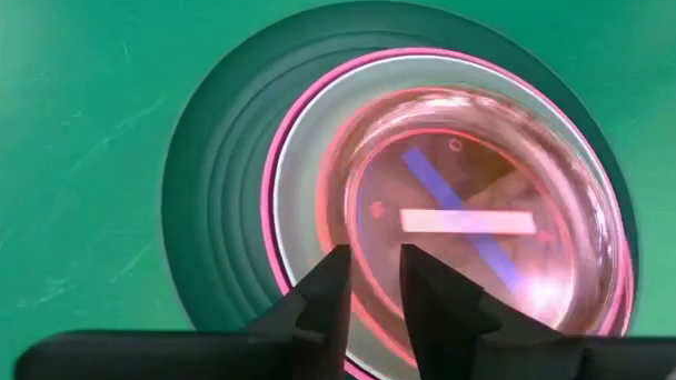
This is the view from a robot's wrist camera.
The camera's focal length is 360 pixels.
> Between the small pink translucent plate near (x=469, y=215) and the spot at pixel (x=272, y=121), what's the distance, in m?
0.115 m
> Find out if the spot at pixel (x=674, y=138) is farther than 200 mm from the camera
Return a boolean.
true
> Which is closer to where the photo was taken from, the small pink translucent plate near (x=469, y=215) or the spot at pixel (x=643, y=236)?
the small pink translucent plate near (x=469, y=215)
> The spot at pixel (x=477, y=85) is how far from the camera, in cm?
20.5 cm
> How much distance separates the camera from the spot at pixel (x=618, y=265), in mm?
181 mm
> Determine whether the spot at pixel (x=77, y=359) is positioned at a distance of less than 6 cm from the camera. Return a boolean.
true
